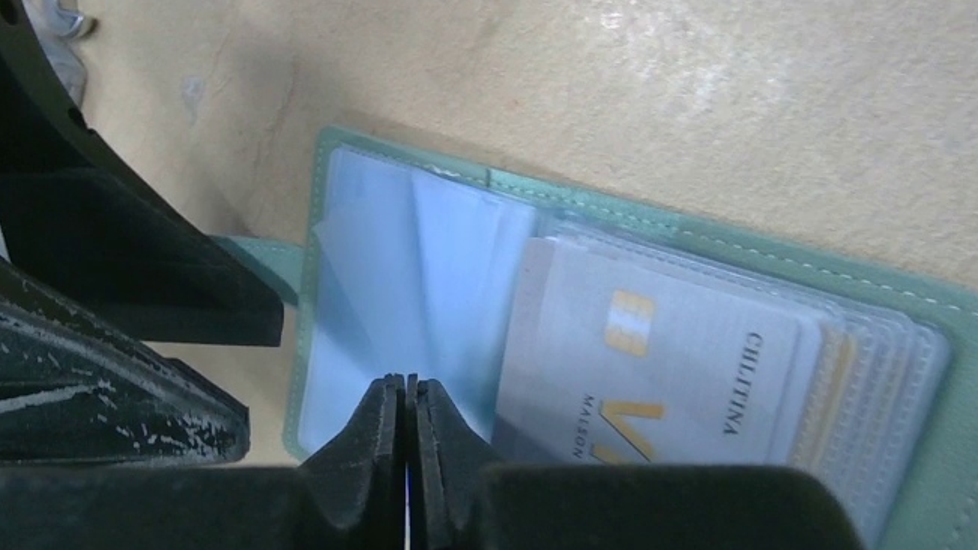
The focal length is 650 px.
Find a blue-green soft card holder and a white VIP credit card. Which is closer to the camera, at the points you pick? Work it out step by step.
Blue-green soft card holder: pixel (974, 444), depth ≈ 10.2 cm
White VIP credit card: pixel (664, 353), depth ≈ 12.3 cm
Comparison: 10.2 < 12.3
Answer: blue-green soft card holder
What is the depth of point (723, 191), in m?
0.123
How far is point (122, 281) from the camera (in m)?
0.182
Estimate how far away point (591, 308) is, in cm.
13.1
